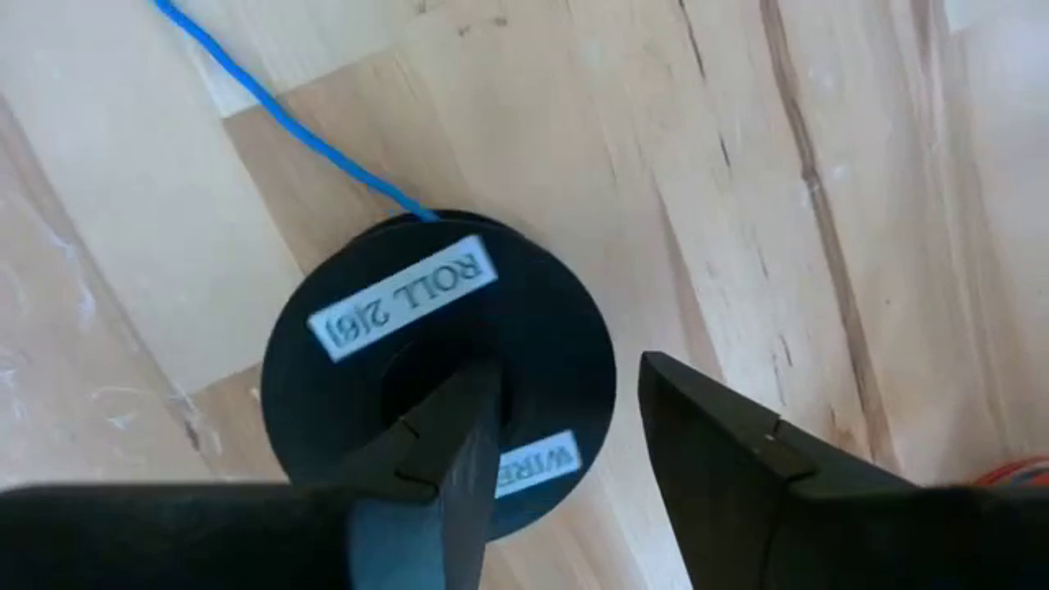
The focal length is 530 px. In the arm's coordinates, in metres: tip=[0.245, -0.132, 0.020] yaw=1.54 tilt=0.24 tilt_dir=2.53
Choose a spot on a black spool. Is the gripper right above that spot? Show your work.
Black spool: at (430, 369)
Going straight down, the gripper lands at: (573, 379)
Error right in the picture ≈ -0.028 m
Error up in the picture ≈ 0.005 m
Picture right, in the arm's axes = (cos(yaw), sin(yaw)) = (cos(1.54), sin(1.54)) = (0.031, 1.000)
Picture up, in the arm's axes = (-sin(yaw), cos(yaw)) = (-1.000, 0.031)
Move = error right × picture right + error up × picture up = -0.028 × (0.031, 1.000) + 0.005 × (-1.000, 0.031) = (-0.006, -0.028) m
Target = tip + move = (0.245, -0.132) + (-0.006, -0.028) = (0.239, -0.160) m
Distance to move = √((-0.006)² + (-0.028)²) = 0.029 m
Lined up (within 0.02 m)? 0.029 ≥ 0.02, so no
